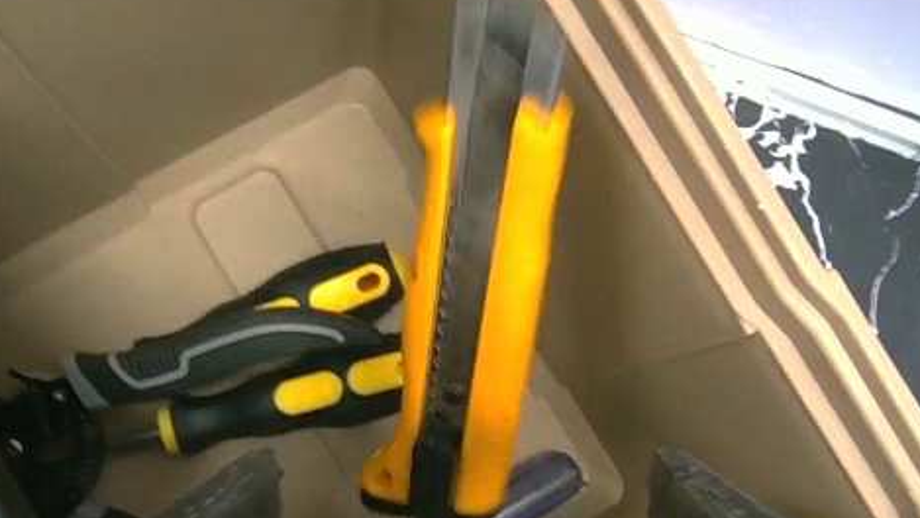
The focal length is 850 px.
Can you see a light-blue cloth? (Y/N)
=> N
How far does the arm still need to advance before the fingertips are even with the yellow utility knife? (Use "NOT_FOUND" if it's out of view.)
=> 6.4 cm
